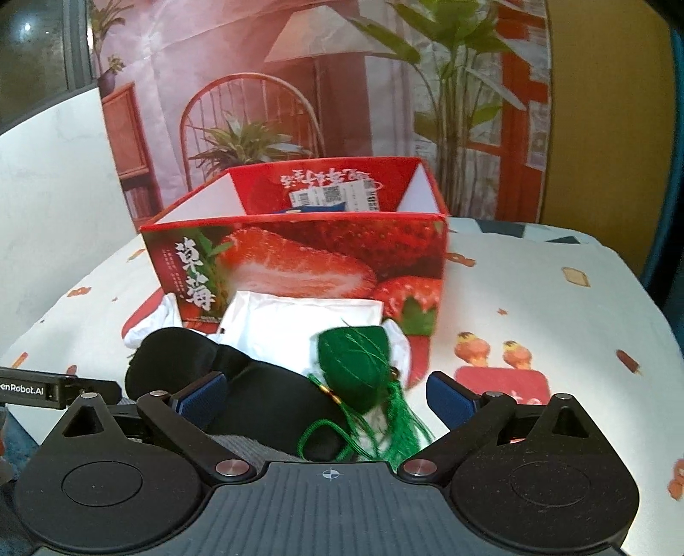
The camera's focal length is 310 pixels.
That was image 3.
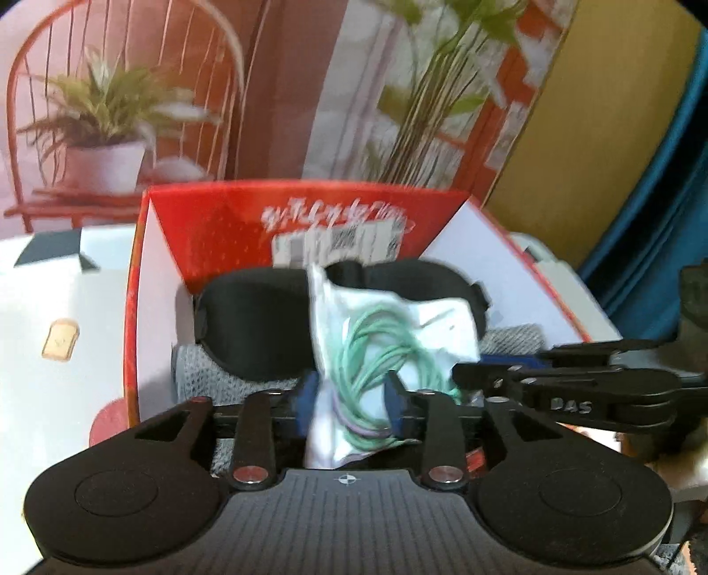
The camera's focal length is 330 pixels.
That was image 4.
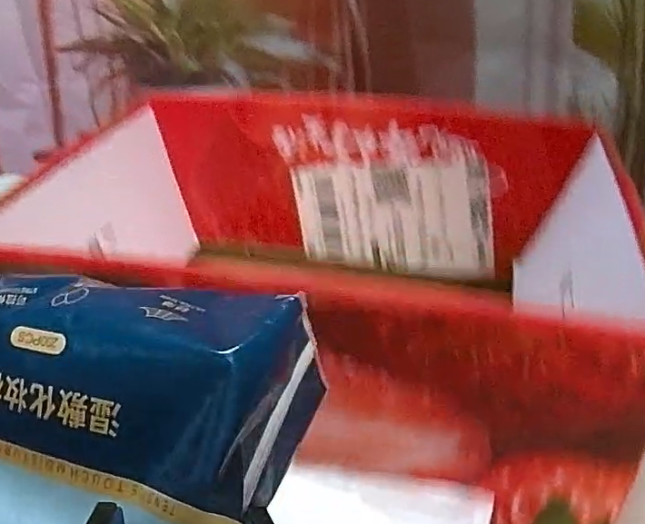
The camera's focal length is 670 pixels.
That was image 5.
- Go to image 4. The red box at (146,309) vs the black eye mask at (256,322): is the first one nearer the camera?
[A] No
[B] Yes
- B
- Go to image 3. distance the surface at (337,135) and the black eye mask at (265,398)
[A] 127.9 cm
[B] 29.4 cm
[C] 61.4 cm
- C
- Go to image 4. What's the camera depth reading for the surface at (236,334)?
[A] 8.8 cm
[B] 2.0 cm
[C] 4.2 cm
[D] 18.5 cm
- D
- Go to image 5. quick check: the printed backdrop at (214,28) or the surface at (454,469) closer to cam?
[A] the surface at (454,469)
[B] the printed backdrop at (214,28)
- A
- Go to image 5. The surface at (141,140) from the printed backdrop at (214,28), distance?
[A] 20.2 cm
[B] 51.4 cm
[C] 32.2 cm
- C
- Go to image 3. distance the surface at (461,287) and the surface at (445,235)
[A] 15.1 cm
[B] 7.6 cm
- A
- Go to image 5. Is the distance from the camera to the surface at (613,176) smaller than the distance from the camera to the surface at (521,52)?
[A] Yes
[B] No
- A
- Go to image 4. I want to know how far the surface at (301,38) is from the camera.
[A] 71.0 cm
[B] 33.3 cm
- B
